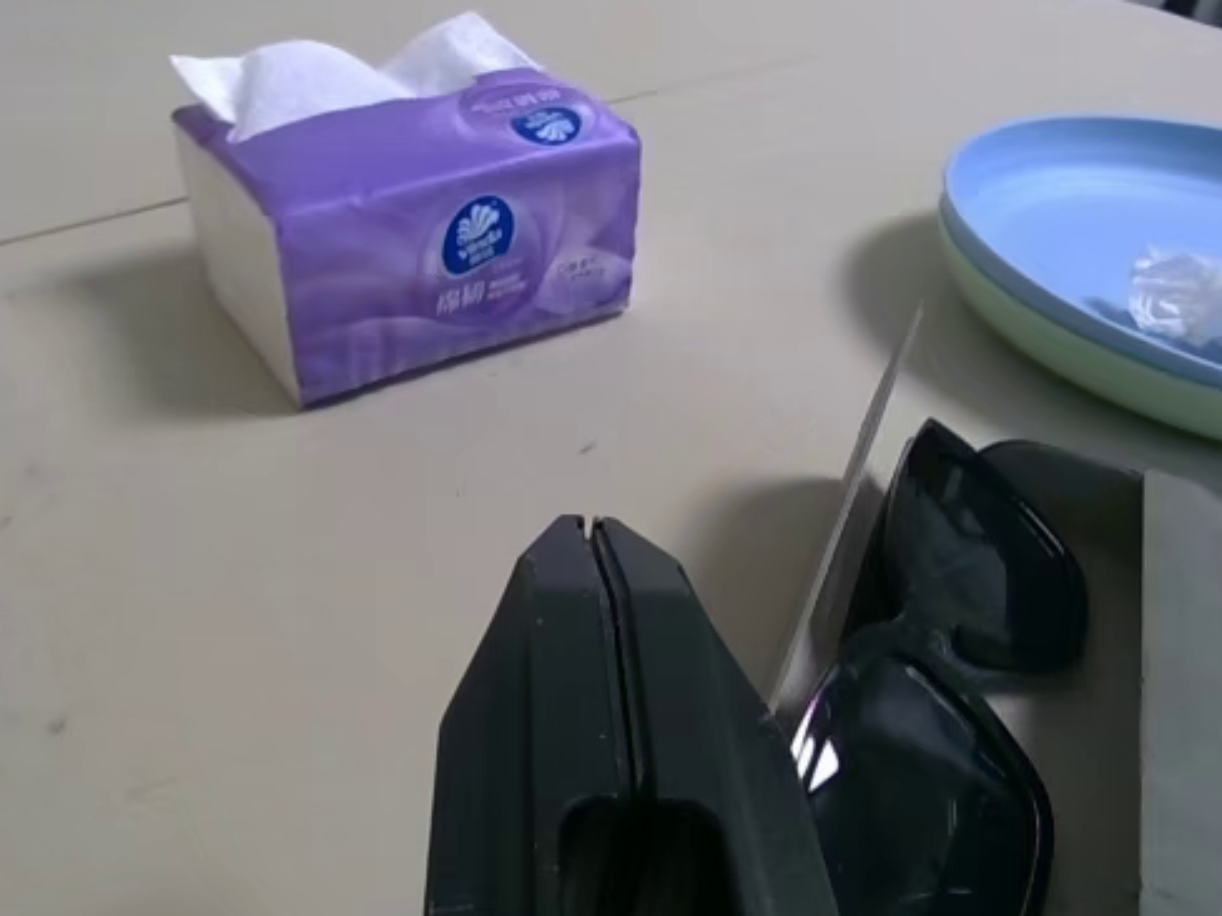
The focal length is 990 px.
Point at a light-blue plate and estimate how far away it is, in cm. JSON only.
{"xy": [1057, 202], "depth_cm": 38.1}
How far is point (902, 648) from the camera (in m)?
0.19
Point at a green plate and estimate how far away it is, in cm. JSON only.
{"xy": [1145, 390], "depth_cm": 27.8}
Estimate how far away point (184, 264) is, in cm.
35.6
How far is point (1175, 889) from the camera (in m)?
0.16
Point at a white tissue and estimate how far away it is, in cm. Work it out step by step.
Position in the image: (287, 81)
Edge pixels: (200, 99), (522, 51)
Span in the image = √((522 − 200)² + (99 − 51)²) = 326 px
Real span ≈ 10.3 cm
Distance from the camera = focal length × real span / span in the image = 990 × 10.3 / 326 = 31.3 cm
